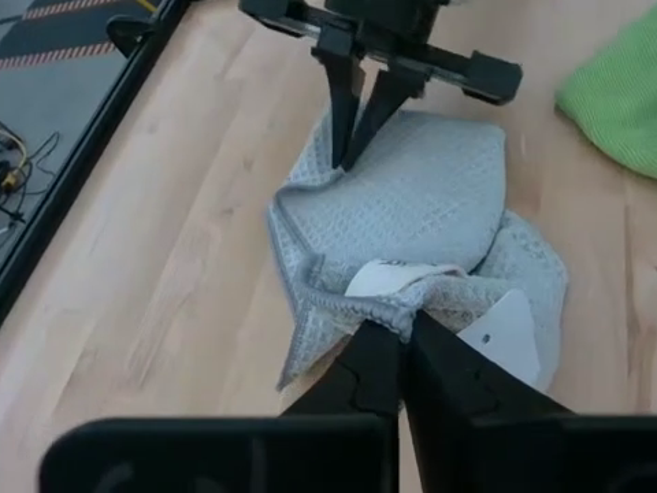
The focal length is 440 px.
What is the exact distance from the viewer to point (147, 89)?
52.3 centimetres

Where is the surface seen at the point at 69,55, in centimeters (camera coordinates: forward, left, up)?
(279.9, 157.8, 116.6)

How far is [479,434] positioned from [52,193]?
507 mm

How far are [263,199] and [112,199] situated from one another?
0.177 m

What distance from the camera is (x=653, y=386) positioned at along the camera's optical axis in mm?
203

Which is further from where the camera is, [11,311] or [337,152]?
[11,311]

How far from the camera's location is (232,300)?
329 millimetres

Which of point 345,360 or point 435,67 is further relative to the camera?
point 435,67

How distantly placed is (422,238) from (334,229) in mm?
62

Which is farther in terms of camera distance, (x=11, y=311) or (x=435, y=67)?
(x=11, y=311)

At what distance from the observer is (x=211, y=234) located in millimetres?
370

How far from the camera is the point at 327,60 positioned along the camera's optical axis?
0.278m

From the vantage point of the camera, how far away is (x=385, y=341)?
0.083m

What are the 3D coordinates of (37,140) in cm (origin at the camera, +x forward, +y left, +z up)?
(241.8, 152.4, 55.7)

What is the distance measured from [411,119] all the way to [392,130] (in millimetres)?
16

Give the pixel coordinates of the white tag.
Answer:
(382, 285)

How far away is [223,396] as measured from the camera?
0.959ft

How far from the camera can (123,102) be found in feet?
1.687
